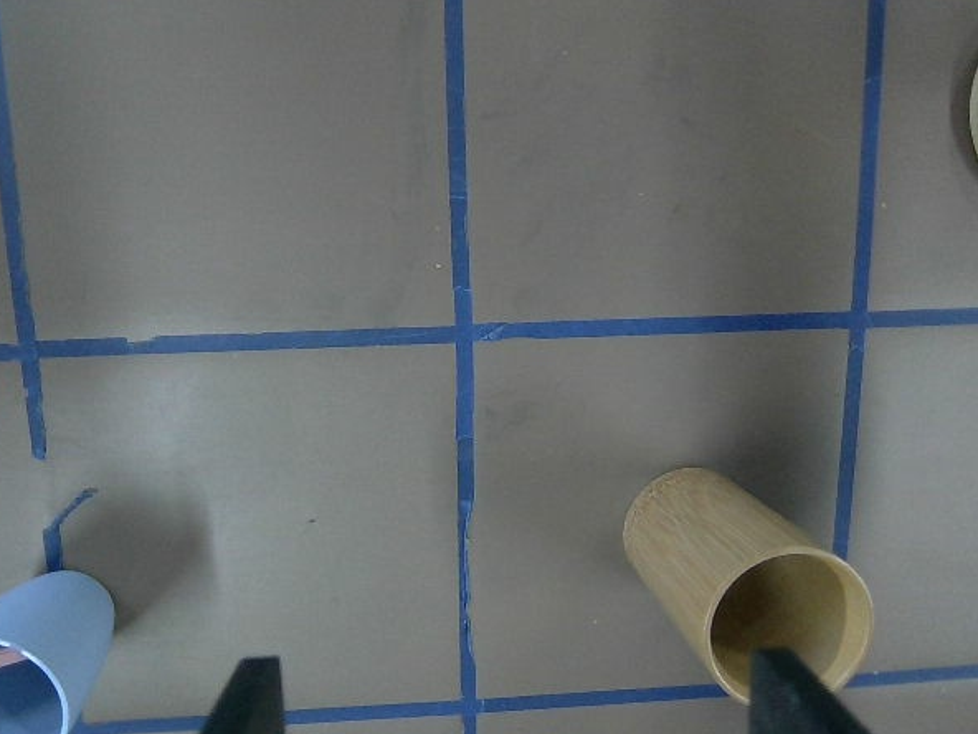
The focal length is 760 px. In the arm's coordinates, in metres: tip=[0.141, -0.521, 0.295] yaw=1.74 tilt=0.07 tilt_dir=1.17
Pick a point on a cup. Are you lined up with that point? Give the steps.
Cup: pixel (14, 698)
Spot straight below the gripper: (447, 426)
Offset right in the image: about -0.239 m
Offset up in the image: about -0.137 m
Image right, in the arm's axes = (cos(yaw), sin(yaw)) = (cos(1.74), sin(1.74)) = (-0.168, 0.986)
Image up, in the arm's axes = (-sin(yaw), cos(yaw)) = (-0.986, -0.168)
Move = offset right * image right + offset up * image up = -0.239 * (-0.168, 0.986) + (-0.137) * (-0.986, -0.168) = (0.175, -0.213) m
Target = tip + move = (0.141, -0.521) + (0.175, -0.213) = (0.316, -0.734) m
Distance to move = sqrt(0.175^2 + (-0.213)^2) = 0.276 m
Lined up (within 0.02 m)? 0.276 >= 0.02, so no
